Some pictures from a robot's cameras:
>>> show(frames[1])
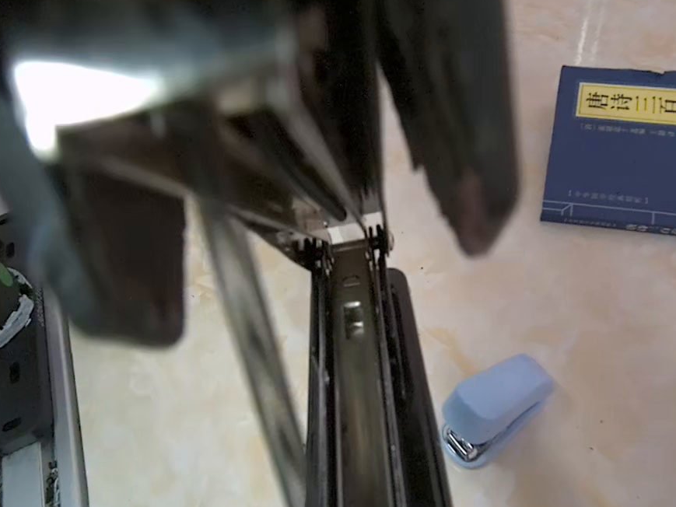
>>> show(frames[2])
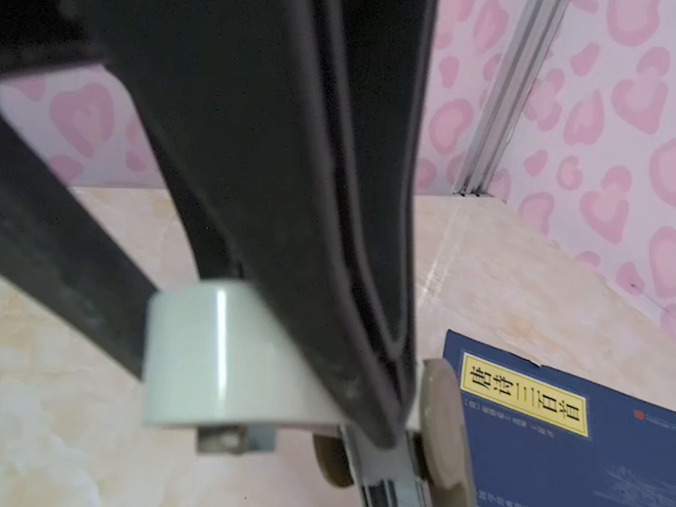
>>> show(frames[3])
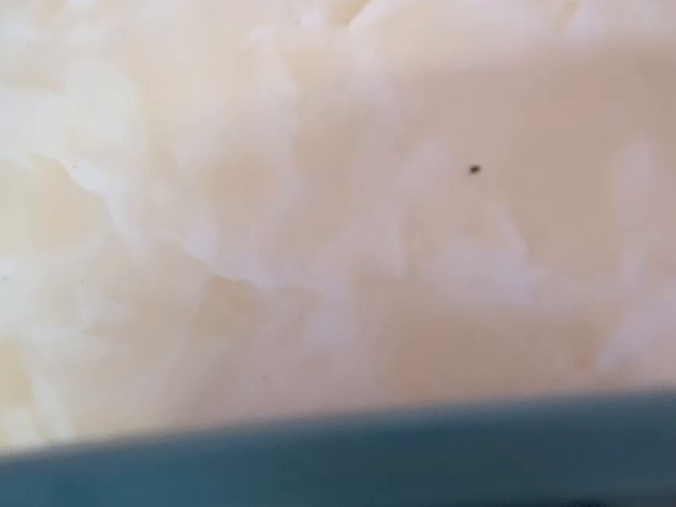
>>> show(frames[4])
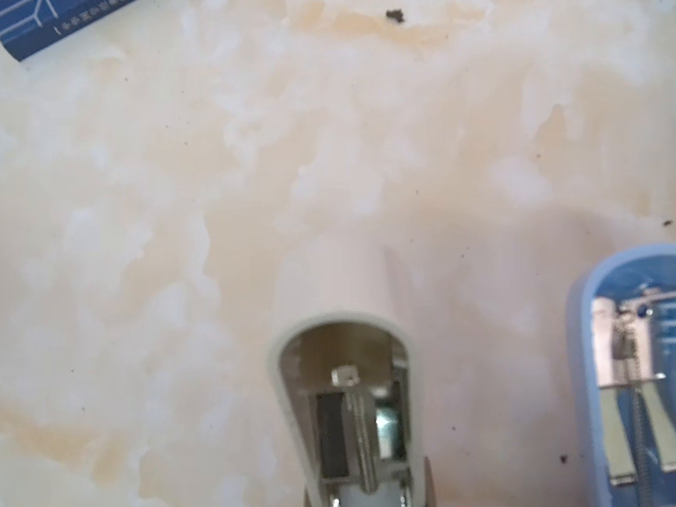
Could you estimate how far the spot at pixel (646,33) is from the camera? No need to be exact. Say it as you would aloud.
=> seven inches
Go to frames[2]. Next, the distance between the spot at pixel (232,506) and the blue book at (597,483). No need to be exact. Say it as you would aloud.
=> nine inches
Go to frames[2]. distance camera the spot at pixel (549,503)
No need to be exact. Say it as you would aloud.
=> eleven inches
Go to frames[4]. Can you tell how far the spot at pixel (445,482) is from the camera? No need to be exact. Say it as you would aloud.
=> five inches
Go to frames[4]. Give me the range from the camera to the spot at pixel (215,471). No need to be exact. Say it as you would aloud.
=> five inches
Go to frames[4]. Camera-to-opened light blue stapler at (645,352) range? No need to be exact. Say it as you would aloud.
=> four inches
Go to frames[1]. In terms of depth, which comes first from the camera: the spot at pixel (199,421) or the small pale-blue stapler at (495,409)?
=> the small pale-blue stapler at (495,409)
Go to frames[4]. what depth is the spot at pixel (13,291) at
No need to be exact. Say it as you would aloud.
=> six inches
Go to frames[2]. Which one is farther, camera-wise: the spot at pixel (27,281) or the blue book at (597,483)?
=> the blue book at (597,483)
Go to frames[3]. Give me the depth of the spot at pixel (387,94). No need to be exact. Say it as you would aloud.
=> four inches
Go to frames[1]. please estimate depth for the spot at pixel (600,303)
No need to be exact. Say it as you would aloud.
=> twelve inches
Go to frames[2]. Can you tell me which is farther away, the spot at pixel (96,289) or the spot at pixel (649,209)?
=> the spot at pixel (649,209)
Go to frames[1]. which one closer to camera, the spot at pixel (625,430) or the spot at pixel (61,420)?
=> the spot at pixel (625,430)
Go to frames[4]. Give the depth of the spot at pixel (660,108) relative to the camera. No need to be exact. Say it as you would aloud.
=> six inches
